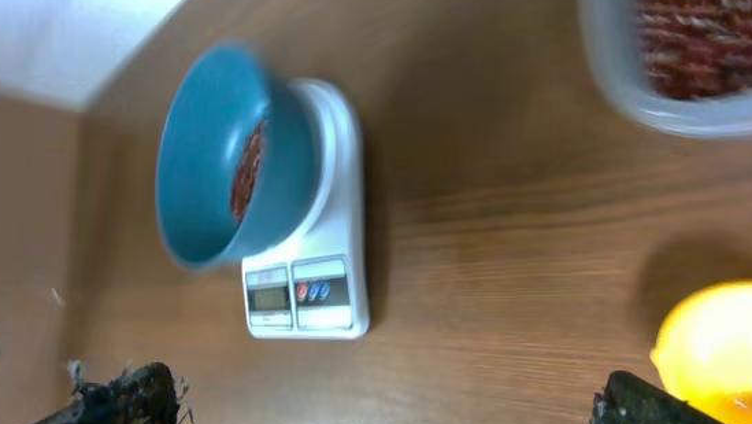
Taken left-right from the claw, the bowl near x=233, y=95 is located 13.9 cm to the left.
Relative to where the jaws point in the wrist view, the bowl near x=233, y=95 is 1.6 cm up.
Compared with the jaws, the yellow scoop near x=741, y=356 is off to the right.
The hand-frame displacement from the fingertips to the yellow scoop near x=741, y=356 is 15.0 cm to the right, 5.8 cm down and 7.9 cm forward.
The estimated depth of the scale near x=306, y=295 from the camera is 36.9 cm.
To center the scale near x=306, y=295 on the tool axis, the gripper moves 7.3 cm to the left and 13.3 cm down.
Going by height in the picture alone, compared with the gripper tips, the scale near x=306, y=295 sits higher.
